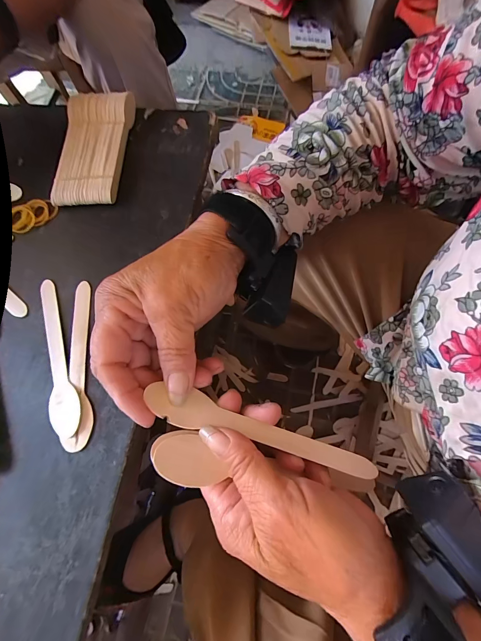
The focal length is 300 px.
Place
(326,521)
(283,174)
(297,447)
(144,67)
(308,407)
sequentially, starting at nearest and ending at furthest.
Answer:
1. (326,521)
2. (297,447)
3. (283,174)
4. (144,67)
5. (308,407)

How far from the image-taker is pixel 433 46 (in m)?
0.201

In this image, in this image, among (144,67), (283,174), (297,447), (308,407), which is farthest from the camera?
(308,407)

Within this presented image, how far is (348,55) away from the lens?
1.007 m

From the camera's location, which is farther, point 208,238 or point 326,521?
point 208,238

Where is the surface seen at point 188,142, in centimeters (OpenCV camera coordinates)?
(-6.3, -21.6, 36.6)

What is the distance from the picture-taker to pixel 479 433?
0.563 feet

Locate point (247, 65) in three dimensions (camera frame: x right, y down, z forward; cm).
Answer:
(2.6, -91.5, 108.7)

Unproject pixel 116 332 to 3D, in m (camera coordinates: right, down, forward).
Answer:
(-0.073, 0.007, 0.180)

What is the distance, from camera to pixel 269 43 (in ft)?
3.283

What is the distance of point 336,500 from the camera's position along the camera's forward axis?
15.8cm

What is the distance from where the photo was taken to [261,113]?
100.9 centimetres

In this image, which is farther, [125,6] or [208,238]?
[125,6]

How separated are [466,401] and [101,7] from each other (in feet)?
2.000

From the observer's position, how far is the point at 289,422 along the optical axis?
654 mm

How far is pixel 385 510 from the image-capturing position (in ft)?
1.868

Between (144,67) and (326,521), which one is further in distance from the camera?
(144,67)

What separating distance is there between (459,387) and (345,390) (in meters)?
0.497

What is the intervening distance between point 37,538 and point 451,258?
36.3 centimetres

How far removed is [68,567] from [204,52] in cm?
150.1

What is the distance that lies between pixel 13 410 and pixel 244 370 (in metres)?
0.475

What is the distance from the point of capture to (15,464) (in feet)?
0.819

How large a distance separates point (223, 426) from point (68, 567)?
167 millimetres
